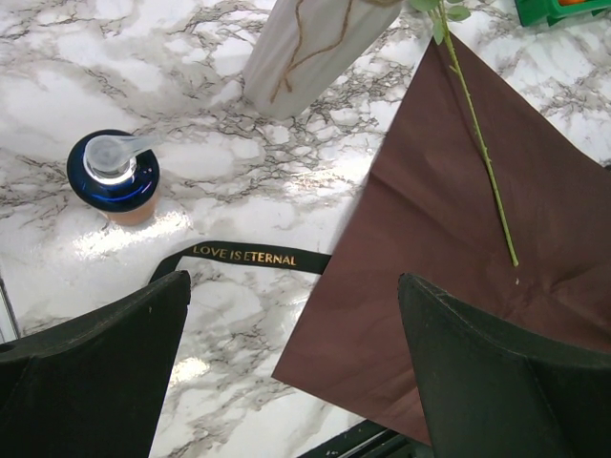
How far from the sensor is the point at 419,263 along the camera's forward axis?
497 millimetres

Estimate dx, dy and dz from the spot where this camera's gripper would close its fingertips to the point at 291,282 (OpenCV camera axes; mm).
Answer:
(-12, 38, 280)

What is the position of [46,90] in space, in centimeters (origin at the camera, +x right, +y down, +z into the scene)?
(-24.6, -13.5, 34.7)

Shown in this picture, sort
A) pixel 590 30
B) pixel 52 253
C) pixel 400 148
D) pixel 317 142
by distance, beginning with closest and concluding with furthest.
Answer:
1. pixel 52 253
2. pixel 317 142
3. pixel 400 148
4. pixel 590 30

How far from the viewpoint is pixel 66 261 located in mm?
346

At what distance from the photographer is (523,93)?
23.40 inches

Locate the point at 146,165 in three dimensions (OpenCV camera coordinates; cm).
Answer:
(-10.6, -4.5, 24.5)

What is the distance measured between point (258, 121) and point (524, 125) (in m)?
0.436

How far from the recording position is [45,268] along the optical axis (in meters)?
0.339

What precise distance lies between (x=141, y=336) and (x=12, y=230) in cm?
31.4

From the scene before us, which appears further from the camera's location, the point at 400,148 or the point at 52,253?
the point at 400,148

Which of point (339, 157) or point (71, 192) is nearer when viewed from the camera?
point (71, 192)

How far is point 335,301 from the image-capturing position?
44.8 cm

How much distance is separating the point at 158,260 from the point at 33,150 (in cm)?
15.0

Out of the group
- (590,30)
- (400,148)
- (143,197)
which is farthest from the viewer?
(590,30)

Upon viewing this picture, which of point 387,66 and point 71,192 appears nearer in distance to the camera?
point 71,192

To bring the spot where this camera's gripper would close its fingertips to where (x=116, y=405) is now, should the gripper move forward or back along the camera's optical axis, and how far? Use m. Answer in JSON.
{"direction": "back", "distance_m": 0.055}

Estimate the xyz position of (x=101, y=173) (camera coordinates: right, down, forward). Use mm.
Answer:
(-119, -35, 214)

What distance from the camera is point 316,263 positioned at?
0.440 meters

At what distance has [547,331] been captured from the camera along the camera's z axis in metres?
0.573

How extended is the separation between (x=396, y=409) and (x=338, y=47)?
16.66 inches

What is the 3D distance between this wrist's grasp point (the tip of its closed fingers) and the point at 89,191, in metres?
0.160

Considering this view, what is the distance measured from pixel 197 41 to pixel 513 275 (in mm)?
533

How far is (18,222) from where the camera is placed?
334mm

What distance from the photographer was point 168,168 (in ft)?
1.263

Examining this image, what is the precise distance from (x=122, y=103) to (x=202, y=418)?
332 mm

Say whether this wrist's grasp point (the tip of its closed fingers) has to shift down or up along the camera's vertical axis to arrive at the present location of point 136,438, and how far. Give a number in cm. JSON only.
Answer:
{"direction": "down", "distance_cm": 3.9}
